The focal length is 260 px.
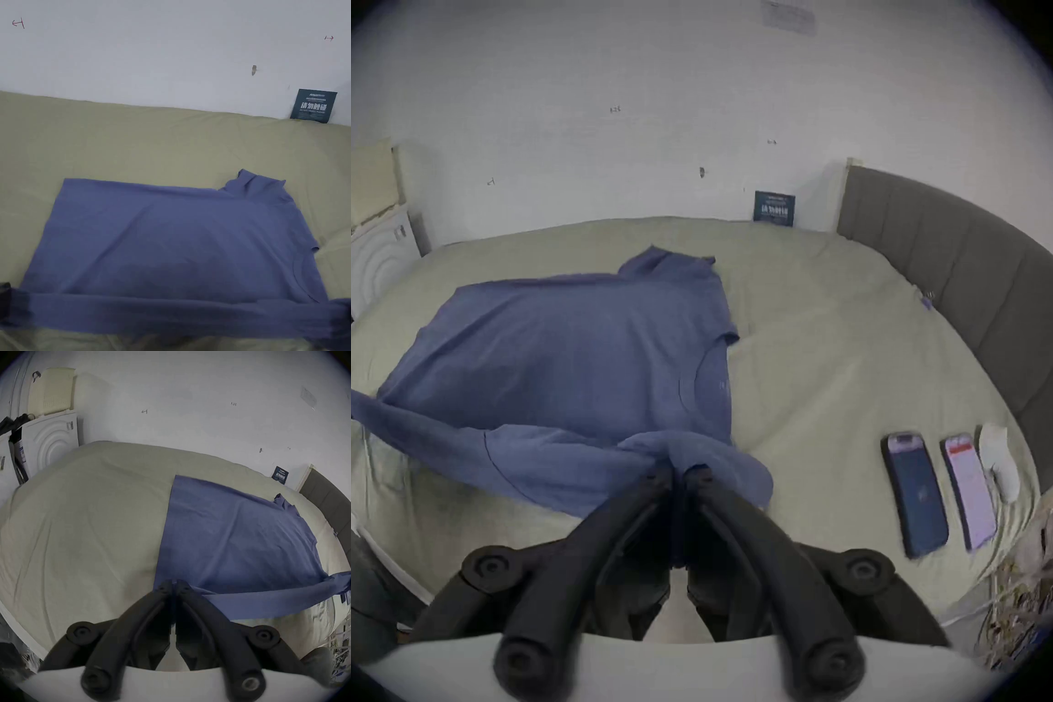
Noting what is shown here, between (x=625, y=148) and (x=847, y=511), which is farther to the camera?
(x=625, y=148)

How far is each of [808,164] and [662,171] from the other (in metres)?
0.601

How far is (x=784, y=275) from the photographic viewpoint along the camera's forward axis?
0.529 meters

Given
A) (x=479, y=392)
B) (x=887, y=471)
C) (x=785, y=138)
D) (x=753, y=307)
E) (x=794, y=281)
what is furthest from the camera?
(x=785, y=138)

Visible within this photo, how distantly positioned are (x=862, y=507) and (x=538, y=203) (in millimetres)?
1375

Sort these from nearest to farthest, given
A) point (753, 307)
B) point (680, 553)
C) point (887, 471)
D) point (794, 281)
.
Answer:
point (680, 553) → point (887, 471) → point (753, 307) → point (794, 281)

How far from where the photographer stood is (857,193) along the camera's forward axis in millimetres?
749

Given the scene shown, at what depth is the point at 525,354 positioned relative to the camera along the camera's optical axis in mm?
309

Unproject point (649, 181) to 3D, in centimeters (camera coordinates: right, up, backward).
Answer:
(-19.8, 67.8, -88.2)

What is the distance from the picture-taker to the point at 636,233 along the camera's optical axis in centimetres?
74.9

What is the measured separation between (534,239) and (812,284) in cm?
89.8

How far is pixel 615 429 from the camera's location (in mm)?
245

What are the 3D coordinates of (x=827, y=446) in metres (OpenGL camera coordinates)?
(0.138, -0.103, -0.252)

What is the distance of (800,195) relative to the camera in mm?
934

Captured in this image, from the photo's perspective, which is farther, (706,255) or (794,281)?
(706,255)

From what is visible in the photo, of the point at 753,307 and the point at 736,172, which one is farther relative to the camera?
the point at 736,172

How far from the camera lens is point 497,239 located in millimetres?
830

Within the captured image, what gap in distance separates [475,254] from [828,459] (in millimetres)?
1196

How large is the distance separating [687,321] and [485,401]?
0.298 metres

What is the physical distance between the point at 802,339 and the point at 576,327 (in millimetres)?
339

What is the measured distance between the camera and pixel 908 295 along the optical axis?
1.564 feet

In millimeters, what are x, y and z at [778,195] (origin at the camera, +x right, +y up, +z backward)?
(332, 646, -937)

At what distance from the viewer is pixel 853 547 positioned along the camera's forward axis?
173 mm
